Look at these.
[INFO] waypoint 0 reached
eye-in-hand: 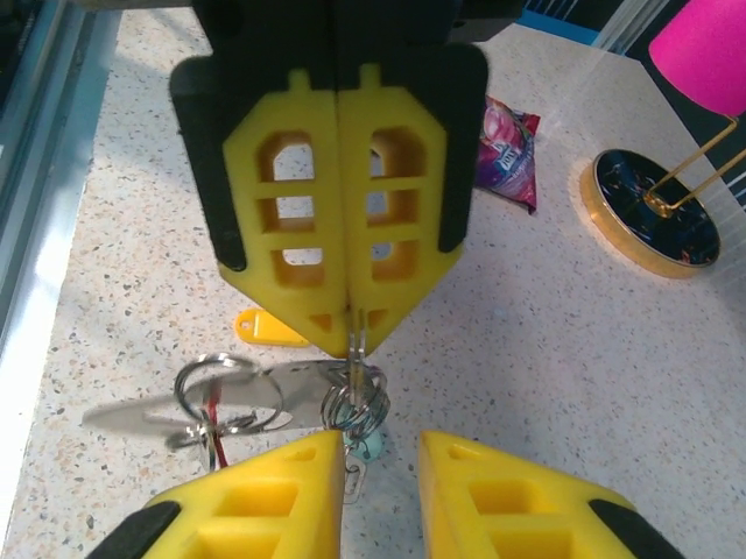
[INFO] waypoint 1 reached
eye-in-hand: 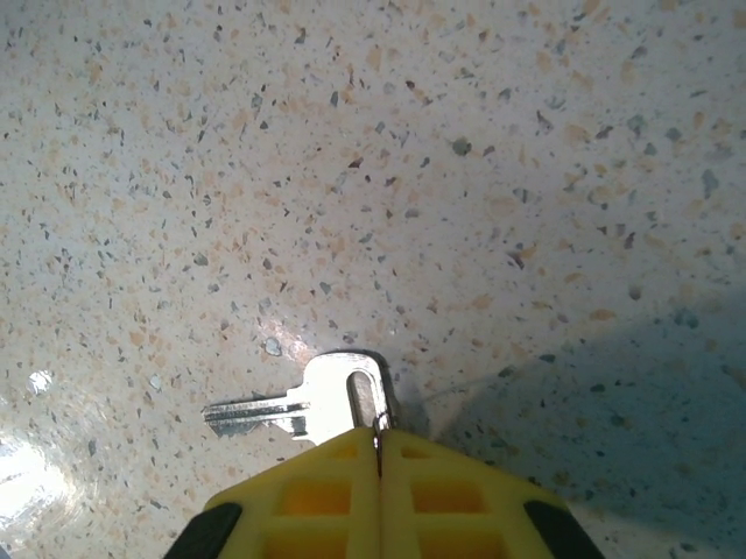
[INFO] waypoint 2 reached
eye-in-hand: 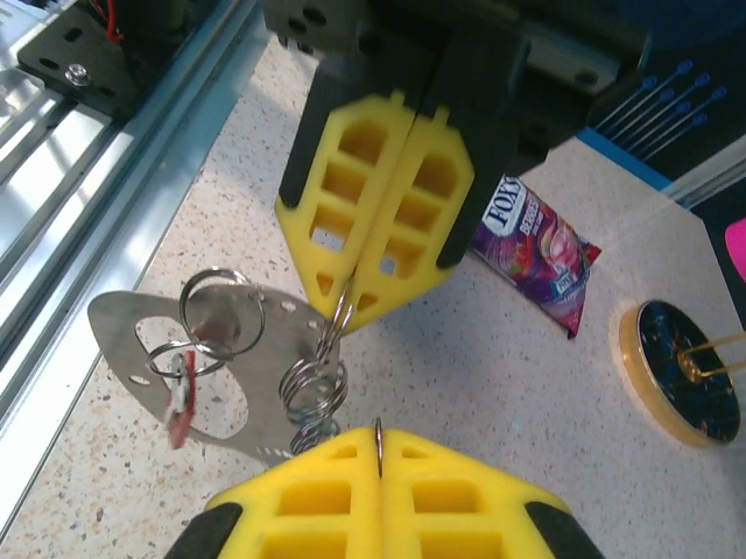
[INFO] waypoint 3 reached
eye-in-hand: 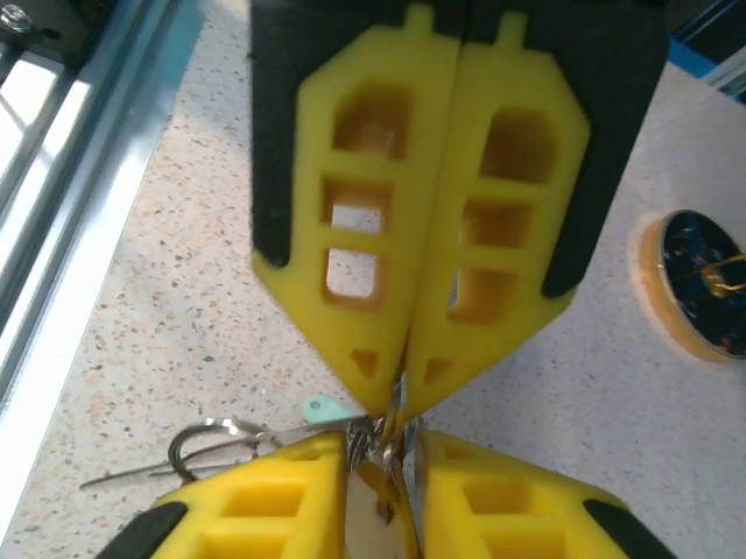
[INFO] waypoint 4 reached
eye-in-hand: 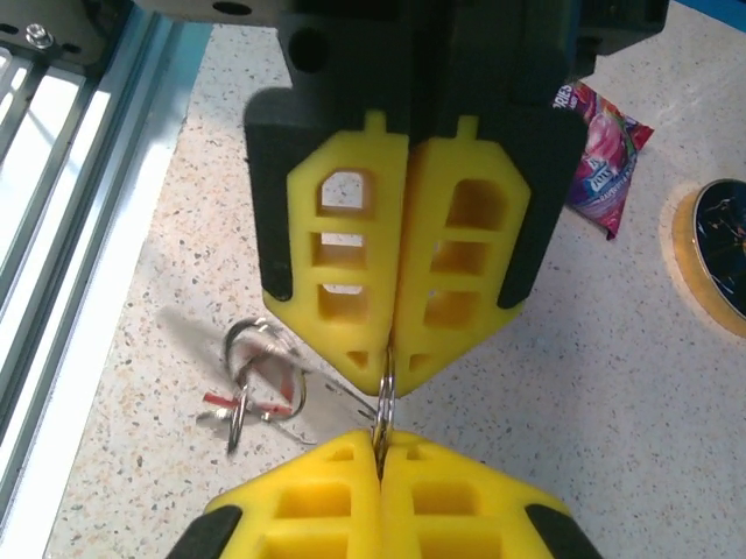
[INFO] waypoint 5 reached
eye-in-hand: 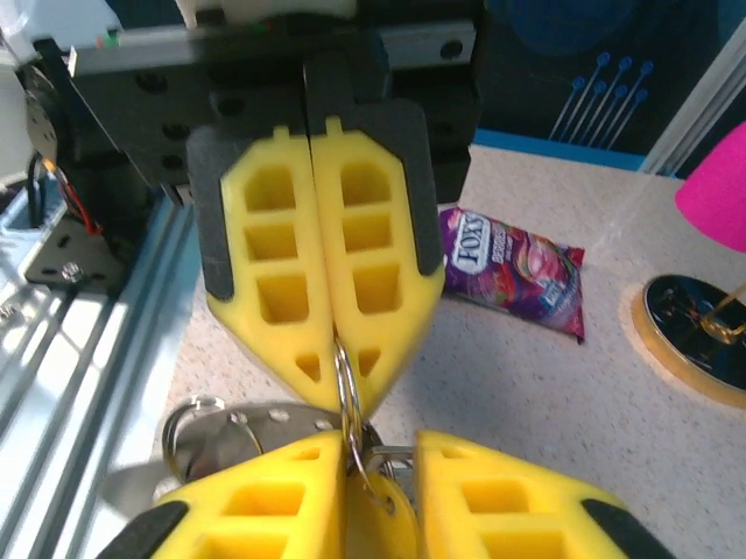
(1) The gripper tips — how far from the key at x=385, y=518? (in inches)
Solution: 0.6 in
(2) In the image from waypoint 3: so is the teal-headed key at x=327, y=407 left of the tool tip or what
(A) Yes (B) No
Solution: A
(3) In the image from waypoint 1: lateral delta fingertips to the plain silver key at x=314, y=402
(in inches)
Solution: 0.6 in left
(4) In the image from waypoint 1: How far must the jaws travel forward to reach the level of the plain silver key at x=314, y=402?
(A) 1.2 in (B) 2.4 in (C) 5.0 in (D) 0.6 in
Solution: D
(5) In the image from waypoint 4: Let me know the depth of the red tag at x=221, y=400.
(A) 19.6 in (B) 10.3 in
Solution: B
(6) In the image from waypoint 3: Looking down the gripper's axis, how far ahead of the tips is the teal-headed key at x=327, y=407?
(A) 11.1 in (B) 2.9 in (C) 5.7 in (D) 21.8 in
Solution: C
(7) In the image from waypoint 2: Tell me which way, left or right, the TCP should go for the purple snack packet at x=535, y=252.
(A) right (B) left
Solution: A
